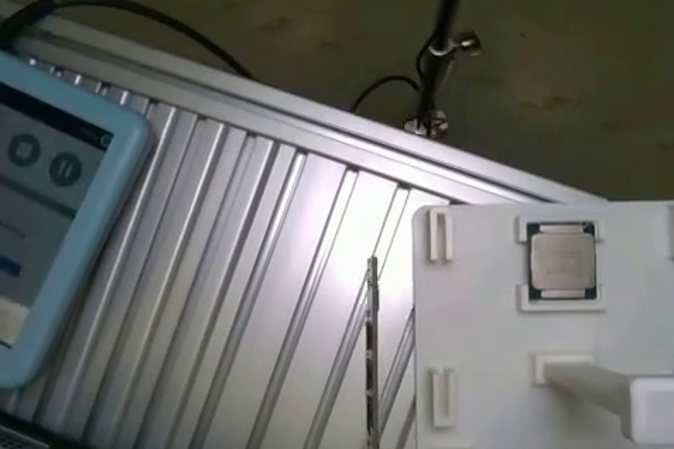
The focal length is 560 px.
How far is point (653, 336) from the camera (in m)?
0.38
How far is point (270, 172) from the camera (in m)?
0.41
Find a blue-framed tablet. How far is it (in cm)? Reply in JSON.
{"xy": [12, 165], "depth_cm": 38.9}
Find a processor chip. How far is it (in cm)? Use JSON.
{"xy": [560, 247], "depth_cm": 37.3}
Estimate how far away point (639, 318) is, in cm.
37.8
